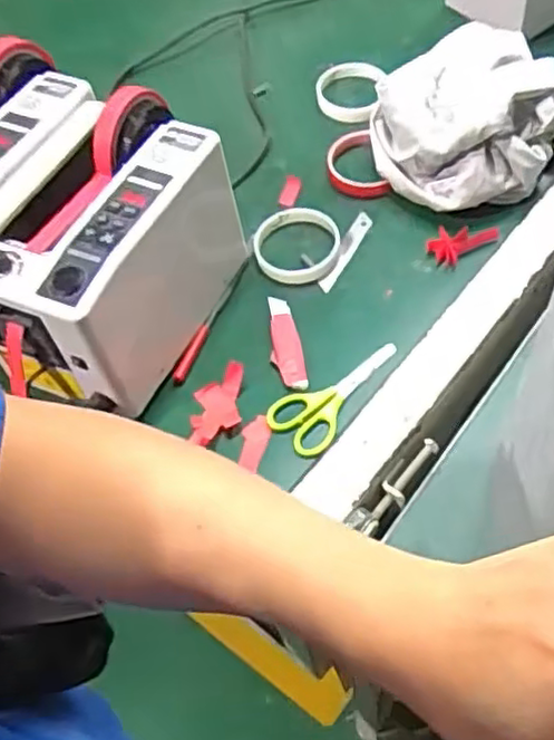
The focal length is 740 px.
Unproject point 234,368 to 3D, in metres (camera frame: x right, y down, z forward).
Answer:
(-0.033, 0.000, 0.645)

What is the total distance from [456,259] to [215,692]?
2.580ft

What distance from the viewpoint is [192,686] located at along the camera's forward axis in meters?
1.09

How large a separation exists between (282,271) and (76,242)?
20.7 centimetres

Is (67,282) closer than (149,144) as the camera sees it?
Yes

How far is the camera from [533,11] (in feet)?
2.86

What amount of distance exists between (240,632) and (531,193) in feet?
2.62

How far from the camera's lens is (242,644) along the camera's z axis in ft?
3.84

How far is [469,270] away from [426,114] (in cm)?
15.9

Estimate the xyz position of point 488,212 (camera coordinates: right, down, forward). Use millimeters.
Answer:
(214, -157, 724)

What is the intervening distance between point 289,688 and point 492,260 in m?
0.78

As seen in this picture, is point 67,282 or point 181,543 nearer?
point 181,543

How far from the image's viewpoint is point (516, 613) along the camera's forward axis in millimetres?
208

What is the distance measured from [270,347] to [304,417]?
88 mm

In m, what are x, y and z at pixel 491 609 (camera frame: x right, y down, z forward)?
(0.064, 0.072, 0.213)

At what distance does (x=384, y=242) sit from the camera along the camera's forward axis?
2.410ft

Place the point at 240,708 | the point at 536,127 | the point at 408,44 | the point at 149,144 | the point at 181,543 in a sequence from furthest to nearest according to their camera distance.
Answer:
the point at 240,708
the point at 408,44
the point at 536,127
the point at 149,144
the point at 181,543

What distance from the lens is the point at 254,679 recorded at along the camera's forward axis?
121.7 cm

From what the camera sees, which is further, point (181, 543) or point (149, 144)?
point (149, 144)

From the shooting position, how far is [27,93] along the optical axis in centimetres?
66.7

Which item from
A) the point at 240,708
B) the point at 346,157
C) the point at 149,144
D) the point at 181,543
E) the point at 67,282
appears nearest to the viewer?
the point at 181,543

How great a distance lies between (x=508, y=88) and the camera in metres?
0.70

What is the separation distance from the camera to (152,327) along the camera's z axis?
77.0cm
